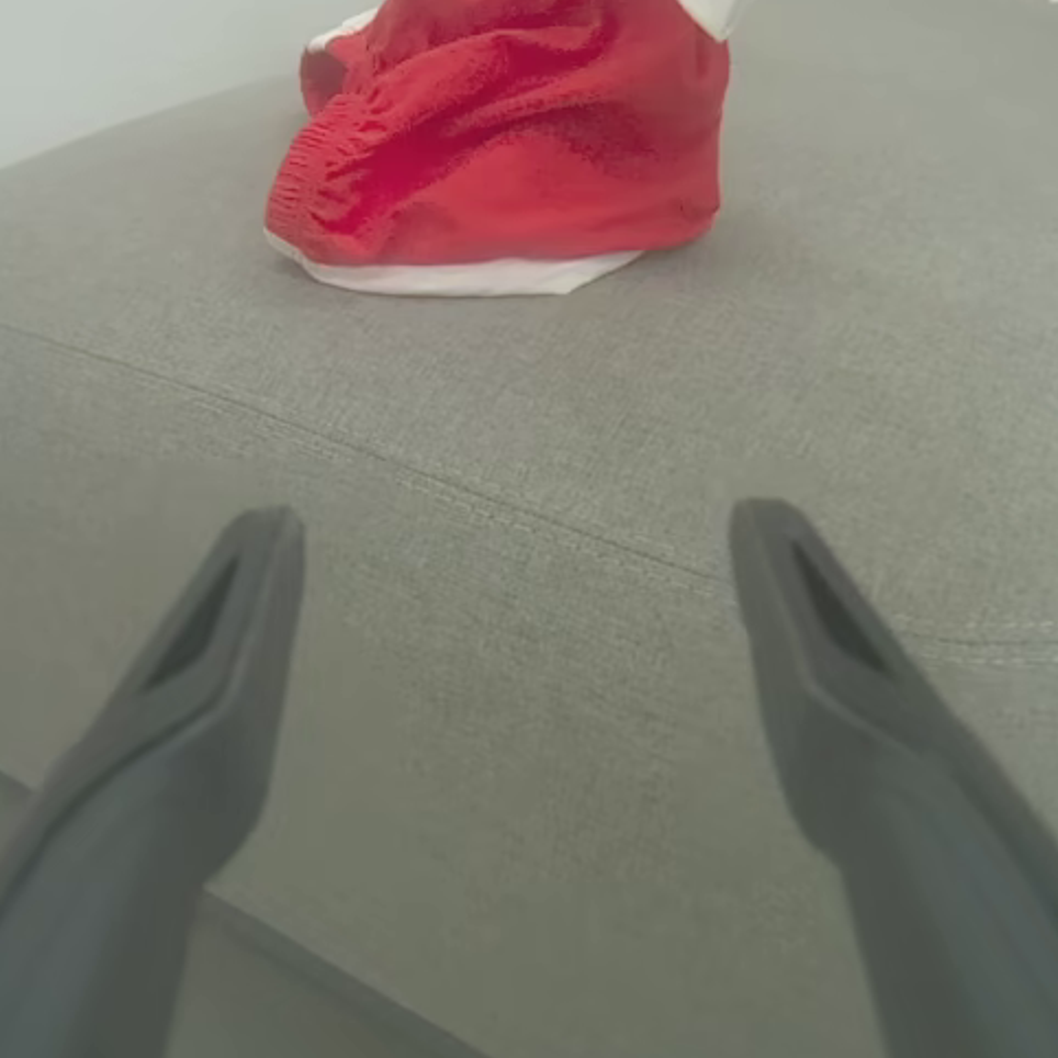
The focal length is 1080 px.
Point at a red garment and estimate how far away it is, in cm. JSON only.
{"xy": [510, 137], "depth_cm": 36.7}
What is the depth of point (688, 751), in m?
0.295
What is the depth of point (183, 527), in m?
0.359
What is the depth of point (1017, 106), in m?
0.603
